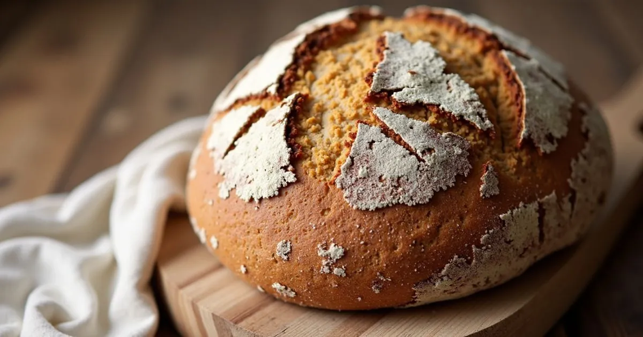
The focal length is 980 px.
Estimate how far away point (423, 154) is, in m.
0.486
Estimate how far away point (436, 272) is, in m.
0.488
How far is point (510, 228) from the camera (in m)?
0.493
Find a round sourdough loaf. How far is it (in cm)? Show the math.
Position in the image: (396, 160)
Edge pixels: (187, 189), (608, 138)
Apparent size = √((608 − 187)² + (189 − 138)²) = 424 px
Actual size ≈ 22.0 cm
Depth = focal length × actual size ÷ apparent size = 980 × 22.0 ÷ 424 = 50.8 cm
